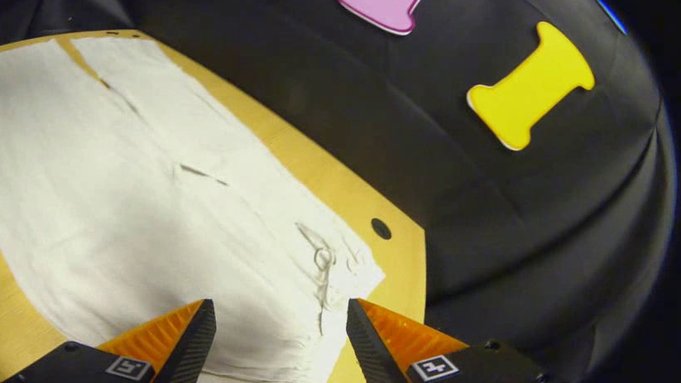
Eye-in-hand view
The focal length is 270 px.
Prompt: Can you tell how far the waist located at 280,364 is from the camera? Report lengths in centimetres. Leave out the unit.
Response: 20.4

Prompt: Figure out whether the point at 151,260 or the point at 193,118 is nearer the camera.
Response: point at 151,260

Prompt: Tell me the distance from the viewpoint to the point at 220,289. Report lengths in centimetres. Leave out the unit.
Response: 22.2

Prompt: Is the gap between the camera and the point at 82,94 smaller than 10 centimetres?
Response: no

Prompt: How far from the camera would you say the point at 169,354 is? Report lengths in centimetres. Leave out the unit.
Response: 7.1

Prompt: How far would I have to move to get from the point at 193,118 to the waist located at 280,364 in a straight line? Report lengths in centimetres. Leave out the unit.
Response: 43.1

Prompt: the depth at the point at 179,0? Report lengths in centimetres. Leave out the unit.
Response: 41.8

